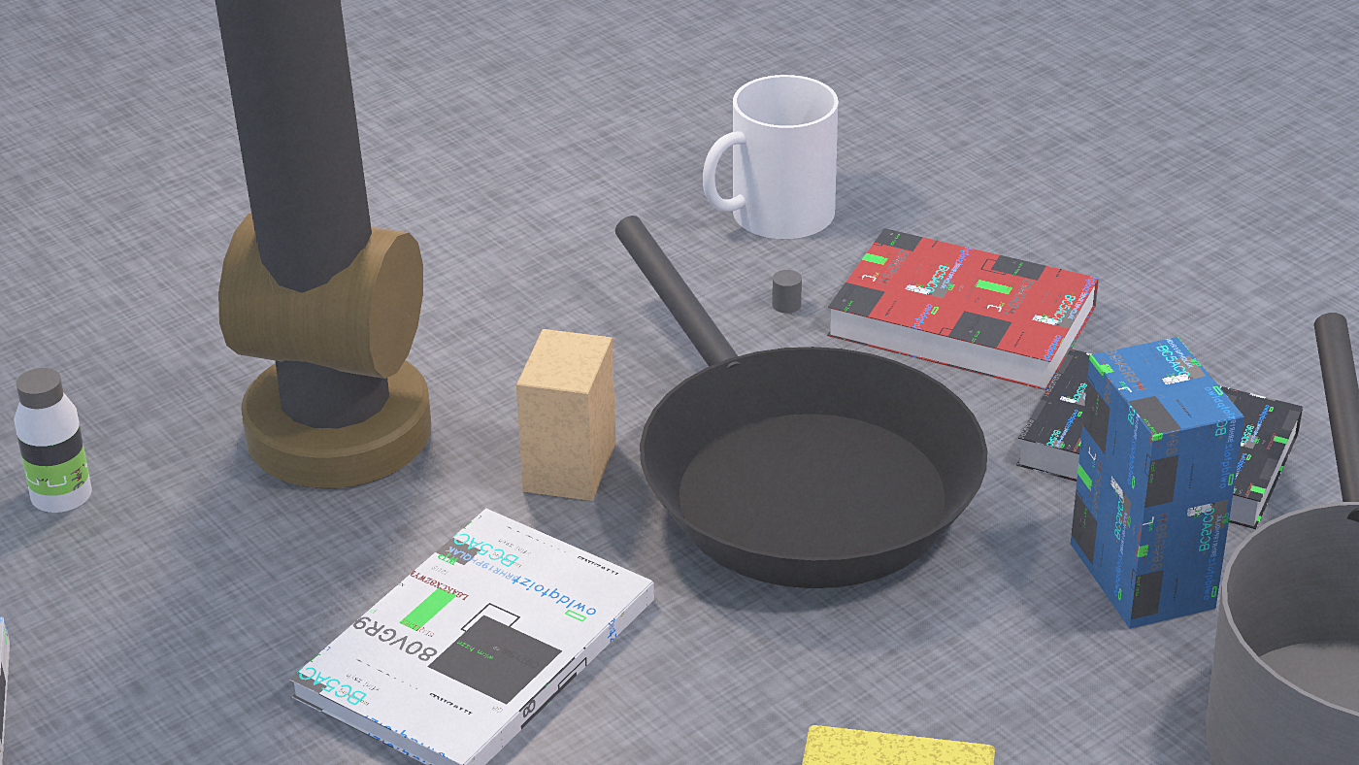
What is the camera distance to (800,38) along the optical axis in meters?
2.307

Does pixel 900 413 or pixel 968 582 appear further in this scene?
pixel 900 413

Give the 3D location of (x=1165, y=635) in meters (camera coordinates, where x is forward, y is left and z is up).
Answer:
(1.650, -0.318, -0.165)

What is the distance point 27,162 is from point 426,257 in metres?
0.384

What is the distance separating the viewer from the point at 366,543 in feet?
5.696

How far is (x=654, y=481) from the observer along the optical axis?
1727 mm

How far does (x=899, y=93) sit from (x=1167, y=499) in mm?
718

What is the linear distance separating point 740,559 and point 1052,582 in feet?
0.695

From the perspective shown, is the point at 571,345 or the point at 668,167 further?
the point at 668,167

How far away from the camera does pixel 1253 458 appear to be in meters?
1.759

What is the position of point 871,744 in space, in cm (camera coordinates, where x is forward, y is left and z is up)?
(152.9, -11.6, -21.9)

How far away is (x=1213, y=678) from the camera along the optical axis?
1.538 m

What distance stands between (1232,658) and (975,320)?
466 millimetres

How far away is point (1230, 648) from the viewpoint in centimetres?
149.2

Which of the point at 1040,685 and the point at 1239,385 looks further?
the point at 1239,385

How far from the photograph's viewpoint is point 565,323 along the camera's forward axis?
1945mm

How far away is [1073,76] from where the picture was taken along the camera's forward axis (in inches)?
88.39
